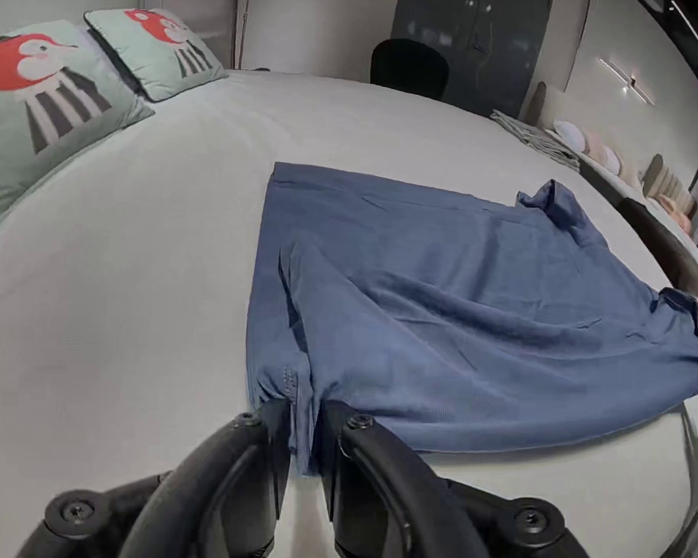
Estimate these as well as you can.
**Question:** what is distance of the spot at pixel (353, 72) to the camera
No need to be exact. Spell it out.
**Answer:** Two hundred fourteen centimetres

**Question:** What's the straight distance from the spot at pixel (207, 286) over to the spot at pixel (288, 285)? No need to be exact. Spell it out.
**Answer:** Six centimetres

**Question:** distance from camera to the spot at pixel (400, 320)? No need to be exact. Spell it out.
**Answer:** Twenty centimetres

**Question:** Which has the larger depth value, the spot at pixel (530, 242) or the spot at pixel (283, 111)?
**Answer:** The spot at pixel (283, 111)

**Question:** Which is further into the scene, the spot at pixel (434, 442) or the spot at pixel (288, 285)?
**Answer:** The spot at pixel (288, 285)

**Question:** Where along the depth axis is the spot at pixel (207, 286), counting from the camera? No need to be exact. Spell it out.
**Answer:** Nineteen centimetres

